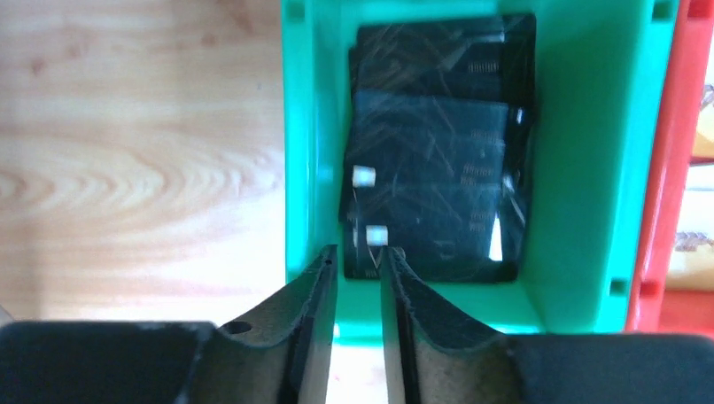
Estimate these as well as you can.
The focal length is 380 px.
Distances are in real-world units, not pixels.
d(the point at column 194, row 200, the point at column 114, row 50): 8.8 centimeters
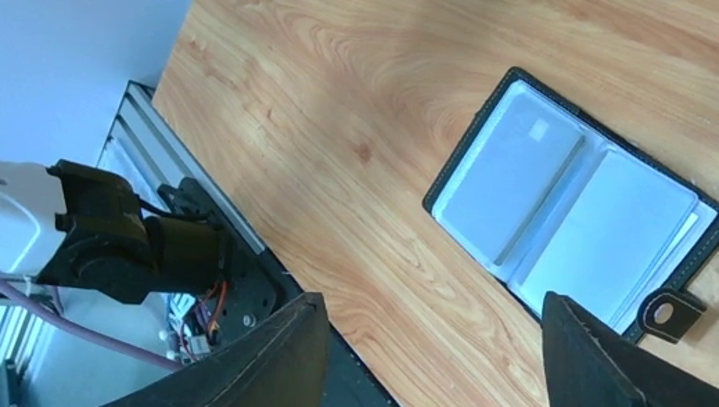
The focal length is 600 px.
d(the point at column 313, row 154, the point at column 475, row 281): 18.7 centimeters
